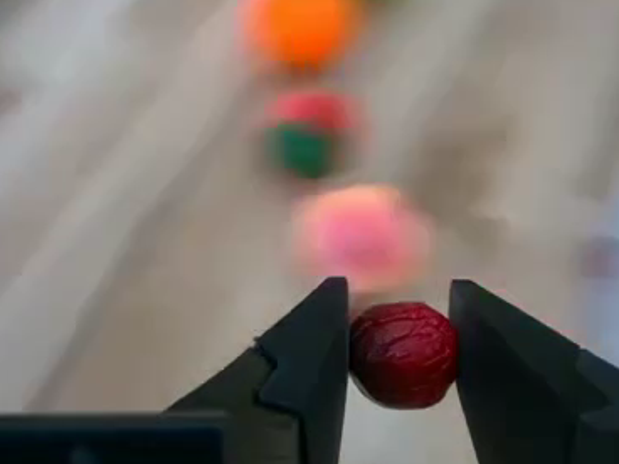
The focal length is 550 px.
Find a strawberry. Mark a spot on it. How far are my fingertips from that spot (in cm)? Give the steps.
Where the fingertips would meet: pixel (399, 302), depth ≈ 11.0 cm
Strawberry: pixel (402, 335), depth ≈ 9.2 cm
Ahead = object depth - fingertip depth = 9.2 - 11.0 = -1.8 cm
Right of the fingertips ≈ -0.1 cm
Down from the fingertips ≈ 0.3 cm
Total distance = √(ahead² + right² + down²) = √((-1.8)² + (-0.1)² + 0.3²) = 1.8 cm
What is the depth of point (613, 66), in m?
0.34
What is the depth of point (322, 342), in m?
0.08
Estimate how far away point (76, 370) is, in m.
0.23
